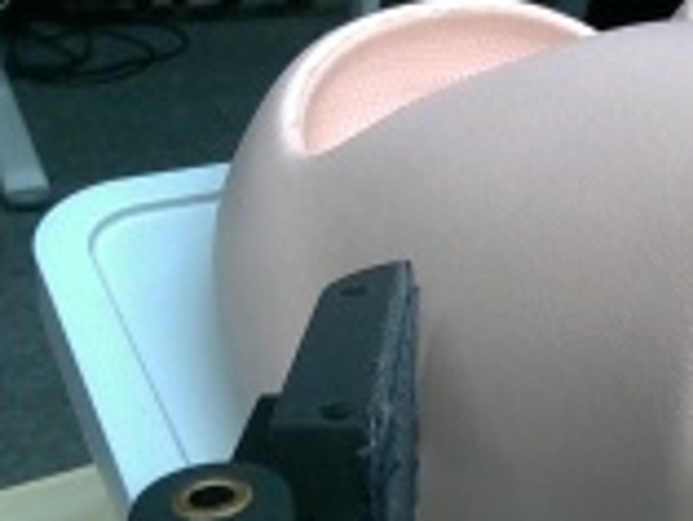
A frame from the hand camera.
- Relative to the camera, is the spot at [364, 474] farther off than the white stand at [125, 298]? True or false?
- false
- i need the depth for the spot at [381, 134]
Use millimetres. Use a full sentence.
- Along the camera's viewing axis, the spot at [381, 134] is 127 mm out.
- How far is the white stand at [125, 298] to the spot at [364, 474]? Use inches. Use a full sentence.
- The distance from the white stand at [125, 298] to the spot at [364, 474] is 4.2 in.
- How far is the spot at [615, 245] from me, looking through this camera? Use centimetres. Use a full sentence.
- Along the camera's viewing axis, the spot at [615, 245] is 8.0 cm out.
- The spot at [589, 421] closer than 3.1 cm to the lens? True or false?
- false
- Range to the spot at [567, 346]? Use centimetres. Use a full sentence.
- The spot at [567, 346] appears at a camera distance of 8.0 cm.
